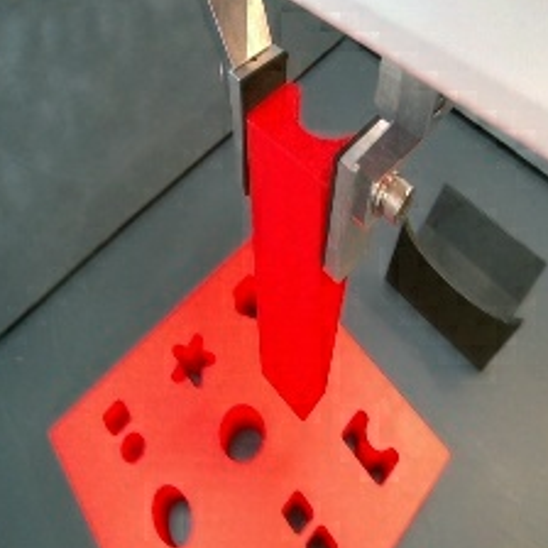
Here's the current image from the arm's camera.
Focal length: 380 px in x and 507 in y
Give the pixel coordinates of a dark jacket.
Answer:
There isn't a dark jacket in this view.
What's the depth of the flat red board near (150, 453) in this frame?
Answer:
29.4 centimeters
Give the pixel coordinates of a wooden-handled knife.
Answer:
This photo doesn't show any wooden-handled knife.
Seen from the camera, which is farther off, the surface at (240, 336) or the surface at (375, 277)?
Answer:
The surface at (375, 277)
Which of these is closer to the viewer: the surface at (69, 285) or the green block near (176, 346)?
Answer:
I can't see the green block here.
